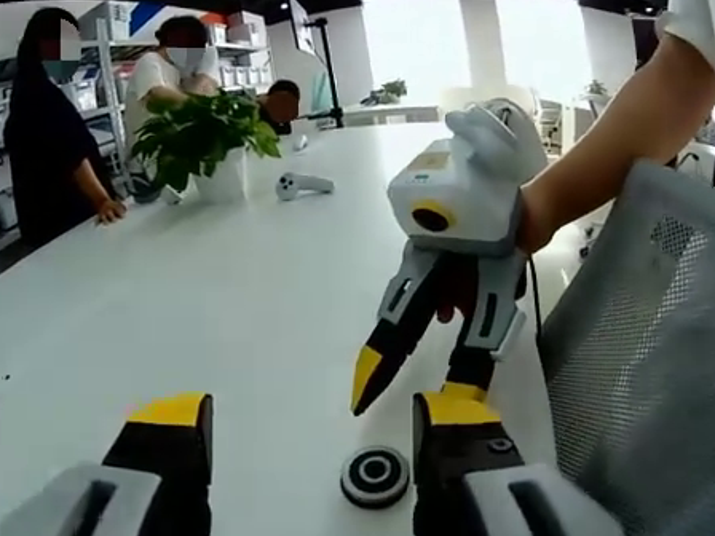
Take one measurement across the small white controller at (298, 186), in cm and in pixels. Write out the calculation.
Physical size ≈ 12.8 cm
Edge pixels: (275, 186), (332, 186)
Apparent size = 332 − 275 = 57 px
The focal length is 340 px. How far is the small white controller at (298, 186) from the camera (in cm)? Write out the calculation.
Distance = focal length × physical size ÷ apparent size = 340 × 12.8 ÷ 57 = 76.4 cm
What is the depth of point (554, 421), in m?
0.196
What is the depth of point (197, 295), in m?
0.424
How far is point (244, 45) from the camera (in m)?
3.623
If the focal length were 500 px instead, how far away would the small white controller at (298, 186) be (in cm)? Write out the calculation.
Distance = focal length × physical size ÷ apparent size = 500 × 12.8 ÷ 57 = 112.3 cm
